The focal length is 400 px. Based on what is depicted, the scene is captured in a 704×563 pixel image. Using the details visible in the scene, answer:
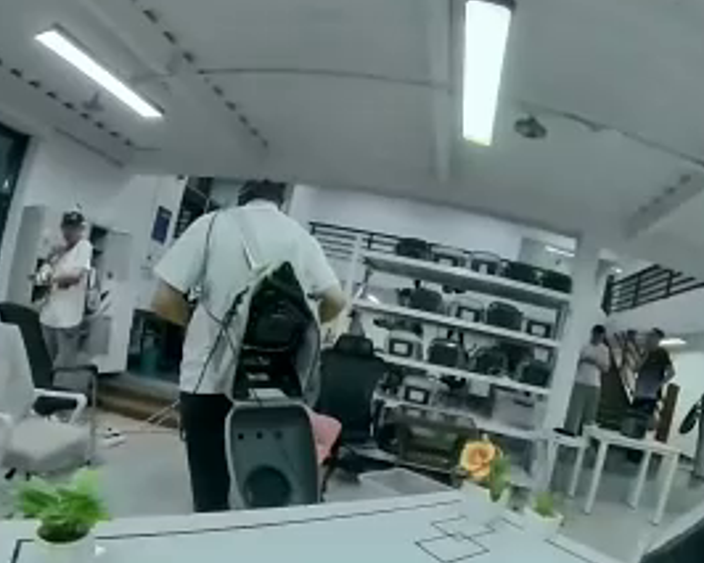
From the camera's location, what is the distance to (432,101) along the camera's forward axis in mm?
3012

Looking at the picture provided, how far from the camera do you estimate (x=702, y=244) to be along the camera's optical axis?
123.18 inches

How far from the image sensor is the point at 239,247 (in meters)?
1.388

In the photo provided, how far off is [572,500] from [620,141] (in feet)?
10.271

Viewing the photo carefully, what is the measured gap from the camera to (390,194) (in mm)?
4321

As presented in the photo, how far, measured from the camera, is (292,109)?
368.3 cm

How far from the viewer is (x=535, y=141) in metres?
3.002

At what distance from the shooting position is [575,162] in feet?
10.004

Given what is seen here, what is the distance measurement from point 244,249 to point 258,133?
3.274 m

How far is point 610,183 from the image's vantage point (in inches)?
121.52

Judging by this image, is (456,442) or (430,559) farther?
(456,442)

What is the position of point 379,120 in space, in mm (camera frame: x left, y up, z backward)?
(-187, 1340, -3475)

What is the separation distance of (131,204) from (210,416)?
485.6 centimetres

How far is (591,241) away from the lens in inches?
144.61

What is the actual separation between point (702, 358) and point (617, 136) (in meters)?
3.993

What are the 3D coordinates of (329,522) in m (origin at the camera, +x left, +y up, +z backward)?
(0.049, -0.341, -0.522)

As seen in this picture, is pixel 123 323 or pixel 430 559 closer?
pixel 430 559

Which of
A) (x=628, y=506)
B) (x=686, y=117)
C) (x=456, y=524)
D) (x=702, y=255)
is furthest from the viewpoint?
(x=702, y=255)

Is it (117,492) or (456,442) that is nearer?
(117,492)

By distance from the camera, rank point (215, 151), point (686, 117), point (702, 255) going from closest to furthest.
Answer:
point (686, 117) → point (702, 255) → point (215, 151)

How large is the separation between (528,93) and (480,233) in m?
2.672

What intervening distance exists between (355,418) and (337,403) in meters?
0.194

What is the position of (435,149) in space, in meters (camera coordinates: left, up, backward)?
(-0.687, 1.192, -3.651)
